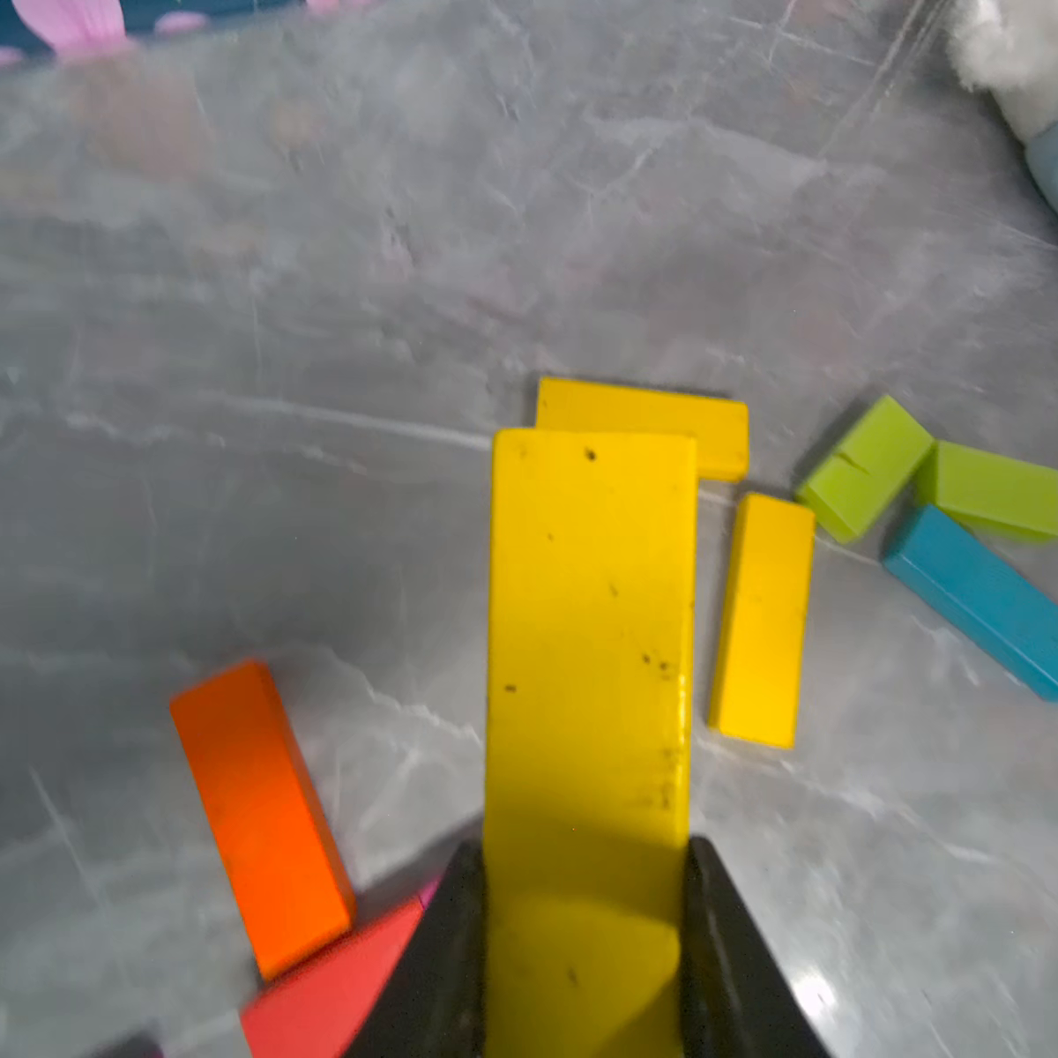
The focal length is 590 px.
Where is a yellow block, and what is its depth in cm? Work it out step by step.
Location: (594, 497)
Opposite edges: (486, 743), (687, 747)
Apparent size = √((687 − 486)² + (747 − 743)²) = 201 px
Physical size ≈ 2.7 cm
Distance = focal length × physical size / apparent size = 590 × 2.7 / 201 = 7.9 cm
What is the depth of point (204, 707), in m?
0.20
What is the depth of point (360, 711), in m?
0.22
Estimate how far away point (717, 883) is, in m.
0.08
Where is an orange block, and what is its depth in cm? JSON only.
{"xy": [277, 846], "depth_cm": 19.3}
